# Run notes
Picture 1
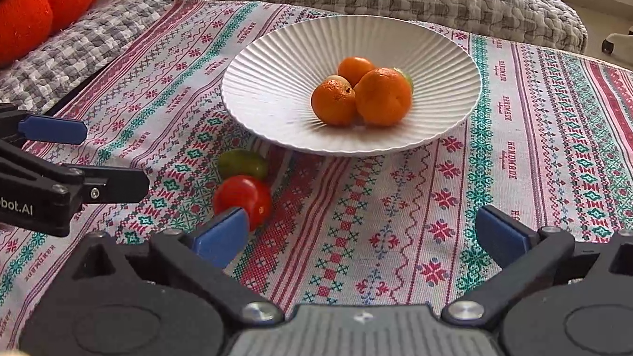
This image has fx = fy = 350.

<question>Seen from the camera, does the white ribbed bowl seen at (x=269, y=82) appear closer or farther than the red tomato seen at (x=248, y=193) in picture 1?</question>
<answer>farther</answer>
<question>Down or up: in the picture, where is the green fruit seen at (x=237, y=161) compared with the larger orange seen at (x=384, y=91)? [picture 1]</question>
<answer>down</answer>
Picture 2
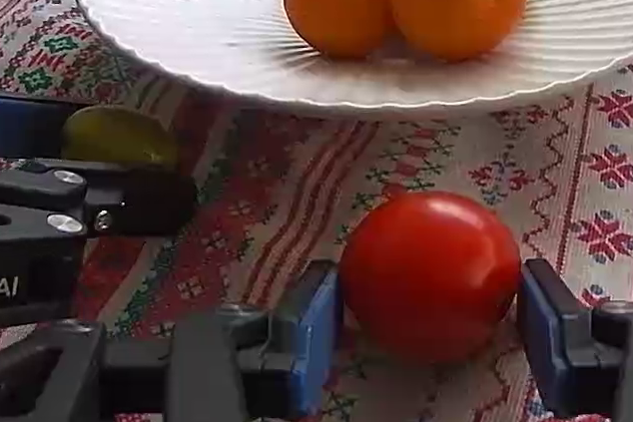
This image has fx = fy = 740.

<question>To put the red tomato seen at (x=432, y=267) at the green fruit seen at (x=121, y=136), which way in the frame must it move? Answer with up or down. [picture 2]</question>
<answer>up</answer>
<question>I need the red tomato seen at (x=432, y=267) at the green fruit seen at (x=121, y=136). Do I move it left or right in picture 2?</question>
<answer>left</answer>
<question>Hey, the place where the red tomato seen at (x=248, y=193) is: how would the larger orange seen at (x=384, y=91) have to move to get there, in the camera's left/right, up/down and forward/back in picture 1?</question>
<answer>8.2 centimetres left; 6.3 centimetres down; 4.2 centimetres back</answer>
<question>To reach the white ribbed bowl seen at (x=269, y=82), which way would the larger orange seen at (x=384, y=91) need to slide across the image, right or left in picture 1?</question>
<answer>left</answer>
